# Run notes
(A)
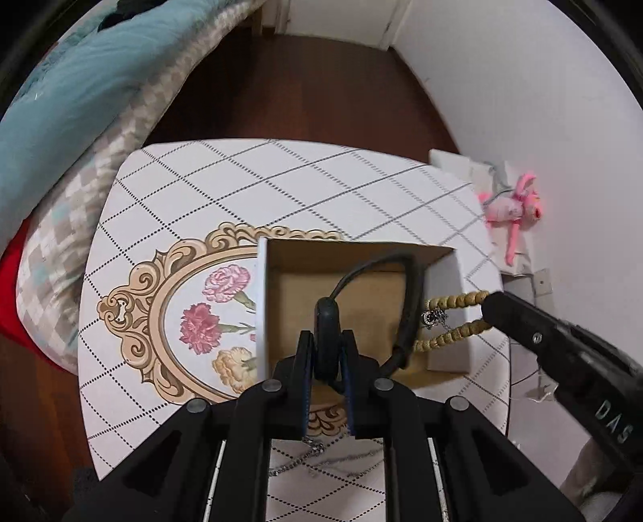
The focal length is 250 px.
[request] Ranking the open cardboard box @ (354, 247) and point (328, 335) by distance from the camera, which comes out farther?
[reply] The open cardboard box @ (354, 247)
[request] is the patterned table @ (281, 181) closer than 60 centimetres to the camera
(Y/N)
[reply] Y
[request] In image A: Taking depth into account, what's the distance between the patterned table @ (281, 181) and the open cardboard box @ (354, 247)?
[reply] 13.5 centimetres
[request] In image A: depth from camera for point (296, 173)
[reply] 27.8 centimetres
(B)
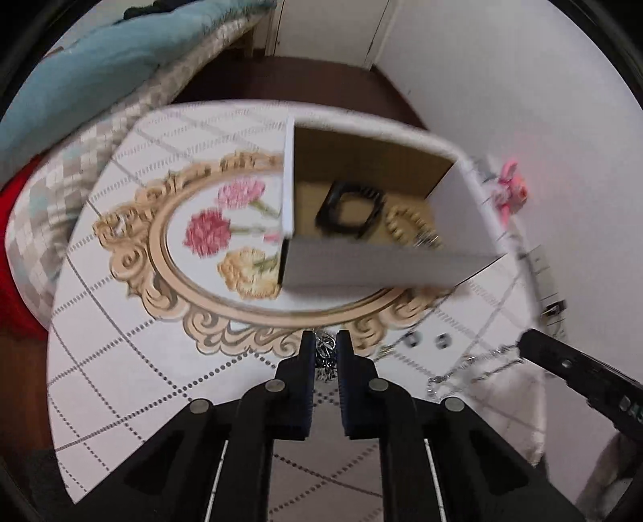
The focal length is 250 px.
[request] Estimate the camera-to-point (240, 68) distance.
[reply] 119.7 centimetres
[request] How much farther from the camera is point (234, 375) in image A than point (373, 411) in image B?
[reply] 12.9 centimetres
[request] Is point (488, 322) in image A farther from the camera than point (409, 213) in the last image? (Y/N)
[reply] N
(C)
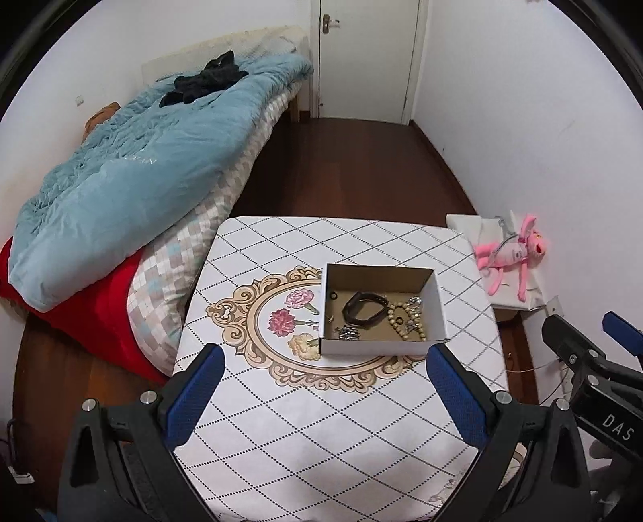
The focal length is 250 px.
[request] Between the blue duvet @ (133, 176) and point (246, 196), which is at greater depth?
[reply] Point (246, 196)
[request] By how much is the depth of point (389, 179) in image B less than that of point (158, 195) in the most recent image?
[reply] 14.7 centimetres
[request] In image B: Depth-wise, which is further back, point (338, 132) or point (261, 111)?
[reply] Point (261, 111)
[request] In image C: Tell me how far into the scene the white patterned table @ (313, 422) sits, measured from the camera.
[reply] 29.3 centimetres
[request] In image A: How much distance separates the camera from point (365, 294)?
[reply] 24.8 centimetres
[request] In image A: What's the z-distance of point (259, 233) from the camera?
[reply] 24.7 centimetres
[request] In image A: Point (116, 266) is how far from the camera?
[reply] 20.3 centimetres
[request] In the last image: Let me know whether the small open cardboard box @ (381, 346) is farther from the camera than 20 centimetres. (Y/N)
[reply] Y
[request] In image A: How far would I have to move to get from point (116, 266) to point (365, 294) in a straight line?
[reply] 27.8 centimetres
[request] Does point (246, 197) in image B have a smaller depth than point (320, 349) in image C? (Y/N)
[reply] Y
